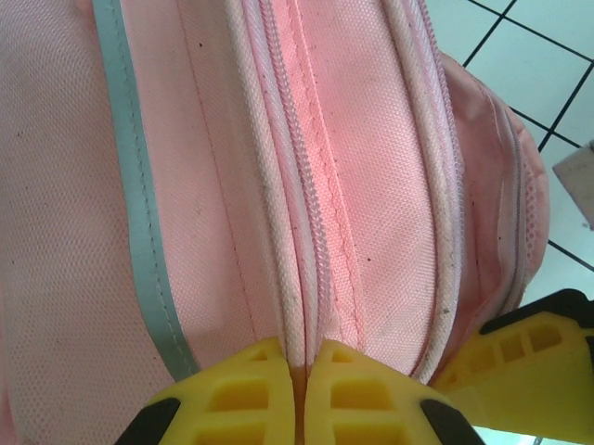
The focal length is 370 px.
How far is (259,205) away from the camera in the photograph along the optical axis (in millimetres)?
77

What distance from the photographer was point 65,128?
104mm

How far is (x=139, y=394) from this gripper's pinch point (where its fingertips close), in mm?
47

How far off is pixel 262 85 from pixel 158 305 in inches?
2.38

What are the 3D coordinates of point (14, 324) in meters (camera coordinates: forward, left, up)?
(0.102, 0.078, -0.028)

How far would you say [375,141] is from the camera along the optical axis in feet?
0.33

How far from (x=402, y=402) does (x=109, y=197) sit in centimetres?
8.9

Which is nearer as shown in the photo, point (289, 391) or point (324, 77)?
point (289, 391)

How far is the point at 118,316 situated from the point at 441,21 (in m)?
0.42

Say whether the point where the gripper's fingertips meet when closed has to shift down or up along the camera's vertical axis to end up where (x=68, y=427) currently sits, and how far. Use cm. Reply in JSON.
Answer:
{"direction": "down", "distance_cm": 2.4}

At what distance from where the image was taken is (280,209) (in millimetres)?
76

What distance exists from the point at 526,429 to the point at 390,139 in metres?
0.12

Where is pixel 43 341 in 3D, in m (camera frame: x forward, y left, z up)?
(0.103, 0.071, -0.033)

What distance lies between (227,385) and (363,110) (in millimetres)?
76

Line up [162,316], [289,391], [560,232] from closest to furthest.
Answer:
1. [289,391]
2. [162,316]
3. [560,232]

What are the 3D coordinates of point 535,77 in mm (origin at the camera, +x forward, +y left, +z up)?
(356, -236, 144)

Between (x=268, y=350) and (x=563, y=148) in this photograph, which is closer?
(x=268, y=350)

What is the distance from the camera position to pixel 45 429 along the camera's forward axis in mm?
103

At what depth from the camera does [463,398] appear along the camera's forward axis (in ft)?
0.45

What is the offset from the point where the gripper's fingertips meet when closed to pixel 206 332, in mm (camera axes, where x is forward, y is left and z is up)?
(1, 24, 6)

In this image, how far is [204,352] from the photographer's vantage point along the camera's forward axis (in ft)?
0.31

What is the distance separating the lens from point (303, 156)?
0.261 ft

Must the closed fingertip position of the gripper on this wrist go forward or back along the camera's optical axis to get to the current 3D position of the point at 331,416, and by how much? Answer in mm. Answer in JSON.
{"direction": "back", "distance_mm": 35}

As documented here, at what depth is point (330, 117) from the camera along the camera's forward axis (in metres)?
0.10

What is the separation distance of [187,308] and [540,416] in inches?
5.20

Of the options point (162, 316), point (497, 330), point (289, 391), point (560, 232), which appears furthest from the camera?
point (560, 232)
